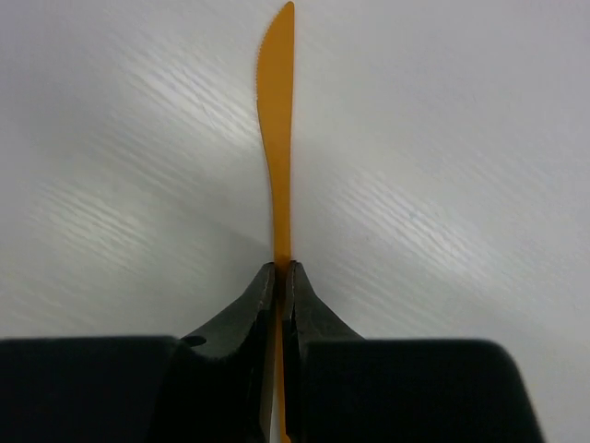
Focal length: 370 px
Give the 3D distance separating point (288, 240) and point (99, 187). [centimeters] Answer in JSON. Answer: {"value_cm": 7.4}
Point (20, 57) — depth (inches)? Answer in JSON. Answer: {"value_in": 4.9}
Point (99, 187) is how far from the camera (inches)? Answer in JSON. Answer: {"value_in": 5.3}
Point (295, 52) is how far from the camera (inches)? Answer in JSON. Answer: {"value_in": 5.2}
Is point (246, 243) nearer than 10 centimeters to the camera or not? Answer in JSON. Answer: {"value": false}
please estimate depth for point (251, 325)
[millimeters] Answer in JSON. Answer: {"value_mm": 84}
